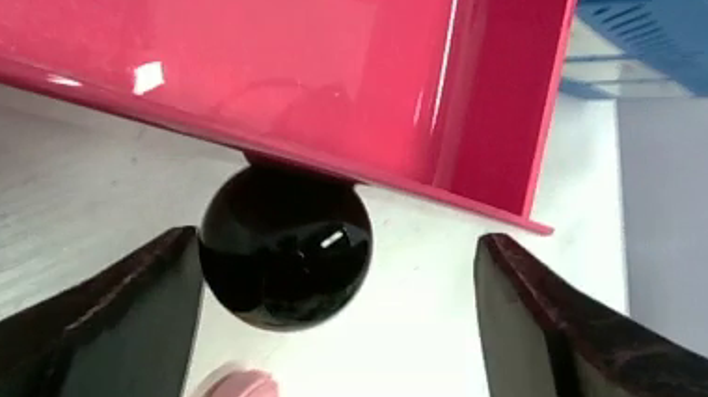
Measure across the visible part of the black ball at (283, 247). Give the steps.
Physical span ≈ 3.3 cm
Edges: (200, 247), (371, 247)
Span in the image = 371 - 200 = 171 px
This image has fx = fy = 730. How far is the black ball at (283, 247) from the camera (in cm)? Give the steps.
Depth = focal length · physical span / span in the image = 730 · 3.3 / 171 = 14.1 cm
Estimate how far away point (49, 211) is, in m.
0.177
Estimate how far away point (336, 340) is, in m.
0.283
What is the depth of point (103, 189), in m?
0.191
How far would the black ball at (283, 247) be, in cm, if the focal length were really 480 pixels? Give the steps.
Depth = focal length · physical span / span in the image = 480 · 3.3 / 171 = 9.3 cm
